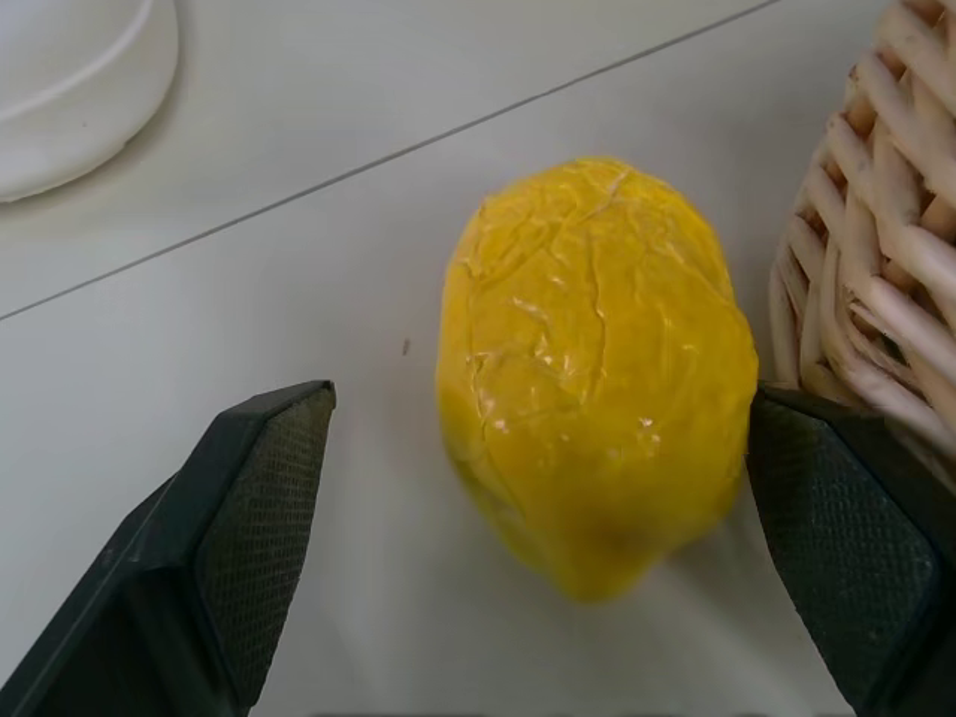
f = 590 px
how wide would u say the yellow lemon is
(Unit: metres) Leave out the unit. 0.045
